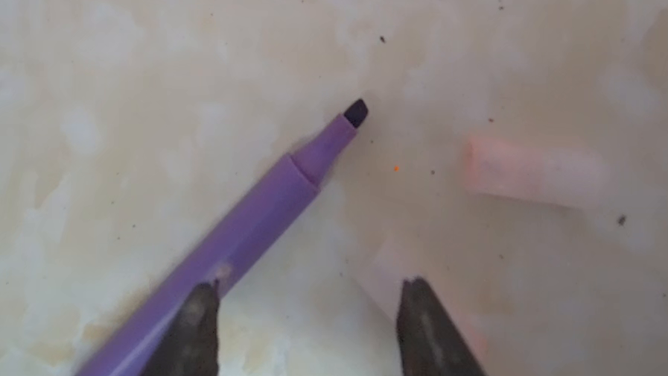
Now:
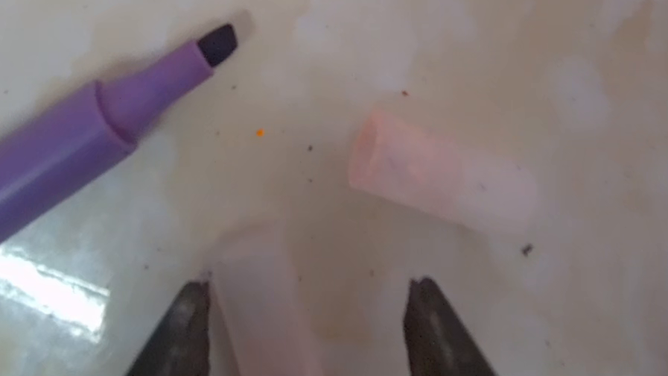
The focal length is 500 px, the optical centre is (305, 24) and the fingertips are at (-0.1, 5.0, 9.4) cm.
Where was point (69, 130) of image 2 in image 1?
[277, 187]
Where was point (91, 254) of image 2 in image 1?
[303, 270]
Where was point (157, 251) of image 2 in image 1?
[345, 262]
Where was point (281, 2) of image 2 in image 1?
[391, 78]
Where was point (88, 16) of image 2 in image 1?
[274, 115]
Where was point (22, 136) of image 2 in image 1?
[252, 195]
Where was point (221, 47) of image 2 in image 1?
[359, 114]
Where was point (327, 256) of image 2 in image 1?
[464, 248]
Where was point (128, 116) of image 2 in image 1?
[312, 167]
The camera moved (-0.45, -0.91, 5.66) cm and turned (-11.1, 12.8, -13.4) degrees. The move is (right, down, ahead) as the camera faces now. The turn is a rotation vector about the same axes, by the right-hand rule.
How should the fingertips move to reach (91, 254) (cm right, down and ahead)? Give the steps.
Match in image 1: (303, 270)
Lens distortion: small
Corrected for the turn = (303, 270) rotated by (11.1, -12.8, 13.4) degrees = (149, 146)
Parallax in y = 146 - 254 = -108 px
Pixels from centre = 146 - 24 = 122 px
Depth = (focal length × move down - pixels from centre × move ahead) / parallax = (500 × (-0.91) - 122 × 5.66) / (-108) = (-455 - 690.52) / (-108) = -1145.52 / (-108) = 10.6 cm
Right of the camera ≈ -4.5 cm
Down from the camera ≈ 4.5 cm
From the fingertips = (right, down, depth) - fingertips = (-4.5, 4.5, 10.6) - (-0.1, 5.0, 9.4) = (-4.4, -0.5, 1.2) cm
Between the fingers? maybe
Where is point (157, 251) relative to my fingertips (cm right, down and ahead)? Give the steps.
Match in image 1: (345, 262)
Lens distortion: small, but non-square pixels can throw off triangulation
Depth by eye ≈ 10.2 cm
Right of the camera ≈ -3.0 cm
Down from the camera ≈ 4.3 cm
From the fingertips = (right, down, depth) - fingertips = (-3.0, 4.3, 10.2) - (-0.1, 5.0, 9.4) = (-2.9, -0.7, 0.8) cm
Between the fingers? maybe
